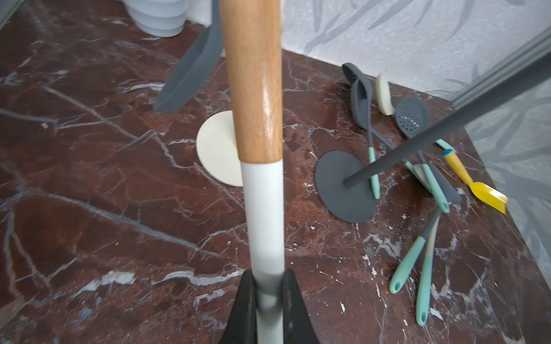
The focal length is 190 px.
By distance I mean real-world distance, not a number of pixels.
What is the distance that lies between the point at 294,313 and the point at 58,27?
0.513 metres

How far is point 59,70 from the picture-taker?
0.946 feet

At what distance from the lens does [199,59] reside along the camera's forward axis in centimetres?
15.7

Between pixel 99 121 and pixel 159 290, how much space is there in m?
0.238

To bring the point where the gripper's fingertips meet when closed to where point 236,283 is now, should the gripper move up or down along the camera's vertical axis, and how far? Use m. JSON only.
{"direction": "down", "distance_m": 0.089}

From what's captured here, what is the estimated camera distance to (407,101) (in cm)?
51.8

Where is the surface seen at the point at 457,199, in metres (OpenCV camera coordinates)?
(0.385, 0.057, 0.407)

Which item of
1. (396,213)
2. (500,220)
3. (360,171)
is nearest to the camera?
(360,171)

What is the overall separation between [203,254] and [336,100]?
0.427 meters

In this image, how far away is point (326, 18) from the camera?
469 millimetres

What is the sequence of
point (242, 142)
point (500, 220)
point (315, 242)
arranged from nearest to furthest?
point (242, 142), point (315, 242), point (500, 220)

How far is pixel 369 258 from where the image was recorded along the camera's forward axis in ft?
1.101

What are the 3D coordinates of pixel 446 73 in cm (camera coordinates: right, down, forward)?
(56.3, -29.8, 63.0)

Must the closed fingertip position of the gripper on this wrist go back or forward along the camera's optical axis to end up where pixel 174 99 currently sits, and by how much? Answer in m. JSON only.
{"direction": "forward", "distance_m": 0.074}

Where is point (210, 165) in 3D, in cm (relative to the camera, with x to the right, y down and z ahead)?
(-10.1, -0.8, 30.2)

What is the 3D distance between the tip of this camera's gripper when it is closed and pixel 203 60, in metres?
0.160

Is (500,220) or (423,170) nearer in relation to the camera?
(423,170)

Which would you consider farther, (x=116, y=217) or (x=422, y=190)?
(x=422, y=190)

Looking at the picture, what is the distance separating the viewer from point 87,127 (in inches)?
10.66

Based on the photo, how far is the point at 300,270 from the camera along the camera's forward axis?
289 millimetres

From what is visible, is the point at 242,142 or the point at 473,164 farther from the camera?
the point at 473,164

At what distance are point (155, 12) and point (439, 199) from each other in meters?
0.595

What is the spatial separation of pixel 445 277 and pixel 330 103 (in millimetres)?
407

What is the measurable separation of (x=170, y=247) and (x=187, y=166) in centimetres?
11.0

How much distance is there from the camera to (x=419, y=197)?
43.9 centimetres

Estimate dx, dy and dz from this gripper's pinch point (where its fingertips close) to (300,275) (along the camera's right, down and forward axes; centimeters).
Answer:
(3.8, 9.4, 19.1)

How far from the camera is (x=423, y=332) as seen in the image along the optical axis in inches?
12.39
